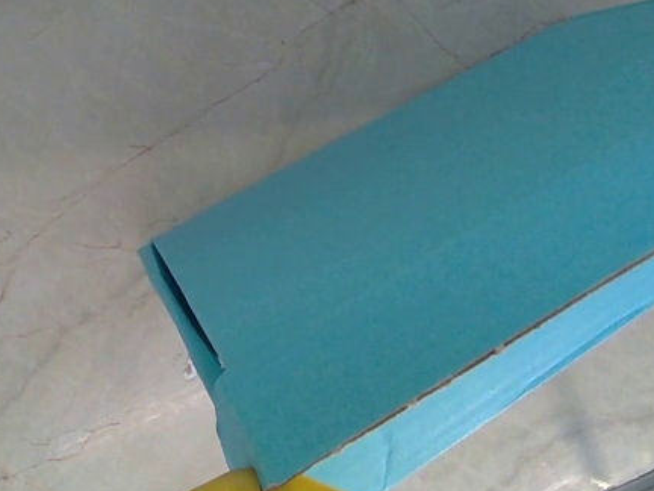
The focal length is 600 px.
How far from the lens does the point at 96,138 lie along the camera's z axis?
21.5cm

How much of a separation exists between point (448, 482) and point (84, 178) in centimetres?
22.6

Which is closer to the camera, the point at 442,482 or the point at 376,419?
the point at 376,419

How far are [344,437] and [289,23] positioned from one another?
180 mm

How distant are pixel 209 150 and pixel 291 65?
4.5cm

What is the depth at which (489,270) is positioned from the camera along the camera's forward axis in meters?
0.116

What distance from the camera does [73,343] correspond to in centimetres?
22.6

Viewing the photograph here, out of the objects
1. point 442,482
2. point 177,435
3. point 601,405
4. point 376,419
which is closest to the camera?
point 376,419

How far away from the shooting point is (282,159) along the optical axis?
0.239m

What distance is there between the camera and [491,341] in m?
0.103

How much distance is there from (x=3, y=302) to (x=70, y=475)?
8.0cm

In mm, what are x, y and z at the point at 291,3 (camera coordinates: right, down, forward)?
(-14, -91, 228)

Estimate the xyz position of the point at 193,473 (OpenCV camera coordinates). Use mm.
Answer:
(-59, 101, 254)

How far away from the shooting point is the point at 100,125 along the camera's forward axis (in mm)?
214

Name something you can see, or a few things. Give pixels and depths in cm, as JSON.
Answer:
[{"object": "paper box", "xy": [451, 281], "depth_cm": 11.5}]

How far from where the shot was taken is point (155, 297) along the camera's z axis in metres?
0.233

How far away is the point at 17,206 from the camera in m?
0.210

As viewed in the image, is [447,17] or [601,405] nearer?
[447,17]
